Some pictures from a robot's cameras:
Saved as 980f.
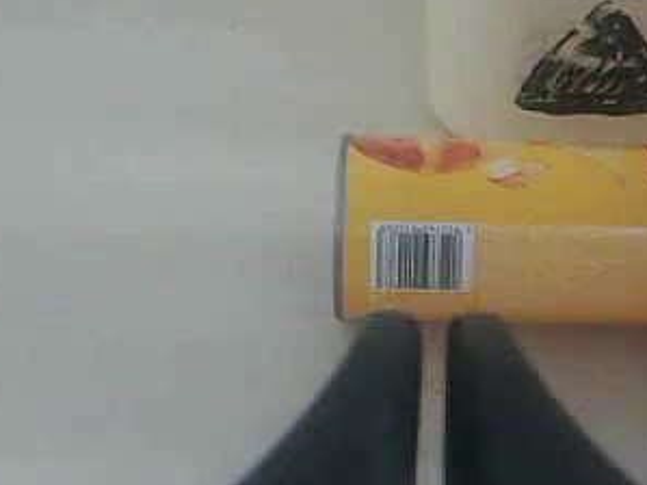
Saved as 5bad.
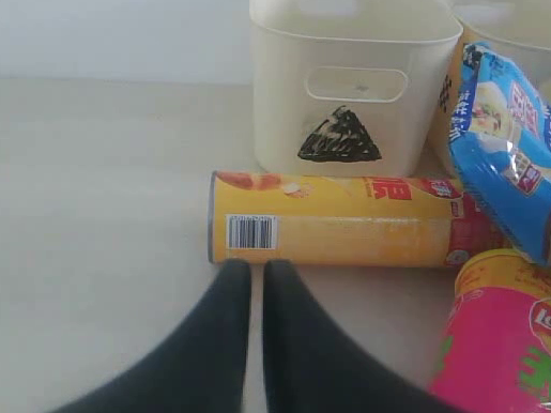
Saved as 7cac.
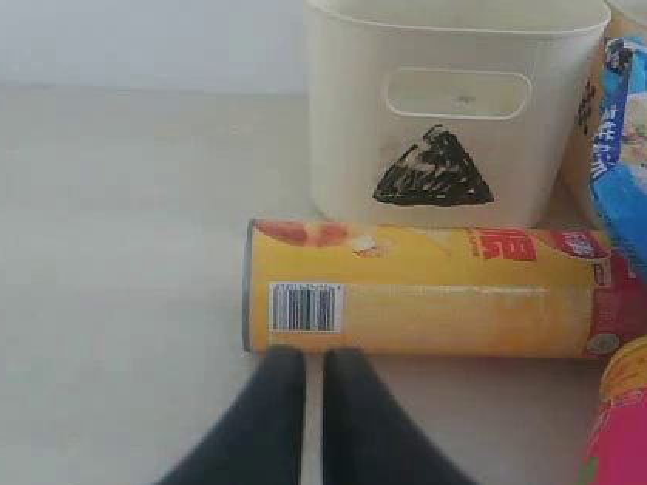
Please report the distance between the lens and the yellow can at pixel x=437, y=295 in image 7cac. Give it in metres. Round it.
Roughly 0.34 m from the viewpoint.
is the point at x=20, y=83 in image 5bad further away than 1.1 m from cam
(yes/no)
No.
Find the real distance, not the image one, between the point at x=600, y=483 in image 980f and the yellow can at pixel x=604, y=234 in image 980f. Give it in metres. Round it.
Looks like 0.26 m.
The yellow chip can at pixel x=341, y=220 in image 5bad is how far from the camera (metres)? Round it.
That's 0.34 m.
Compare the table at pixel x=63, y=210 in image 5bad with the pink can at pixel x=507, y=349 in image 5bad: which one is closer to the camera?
That would be the pink can.
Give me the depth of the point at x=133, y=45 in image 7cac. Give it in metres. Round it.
Close to 0.65 m.
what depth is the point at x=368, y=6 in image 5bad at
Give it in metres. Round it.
About 0.61 m.
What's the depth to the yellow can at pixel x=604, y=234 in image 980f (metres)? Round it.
That's 0.33 m.
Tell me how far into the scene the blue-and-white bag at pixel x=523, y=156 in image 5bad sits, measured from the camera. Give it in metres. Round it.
Somewhere near 0.26 m.
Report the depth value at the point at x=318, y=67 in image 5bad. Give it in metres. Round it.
About 0.41 m from the camera.
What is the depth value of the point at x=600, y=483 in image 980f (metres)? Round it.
Roughly 0.08 m.
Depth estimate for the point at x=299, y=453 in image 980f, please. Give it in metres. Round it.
Estimated at 0.09 m.
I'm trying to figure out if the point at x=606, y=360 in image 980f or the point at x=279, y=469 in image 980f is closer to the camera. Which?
The point at x=279, y=469 in image 980f is nearer.
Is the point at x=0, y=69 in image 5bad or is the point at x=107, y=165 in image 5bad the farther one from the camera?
The point at x=0, y=69 in image 5bad lies farther out.
